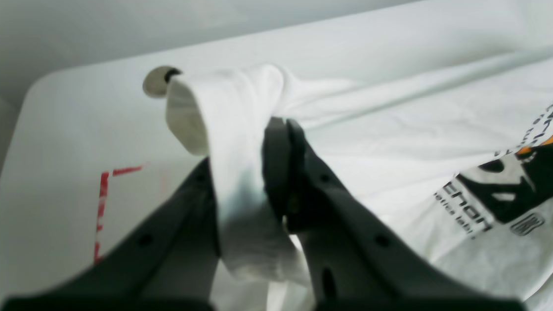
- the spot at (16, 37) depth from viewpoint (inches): 17.4
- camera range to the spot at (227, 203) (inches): 3.7
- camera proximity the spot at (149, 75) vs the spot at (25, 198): spot at (25, 198)
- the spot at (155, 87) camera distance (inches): 16.2
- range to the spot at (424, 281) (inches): 2.1
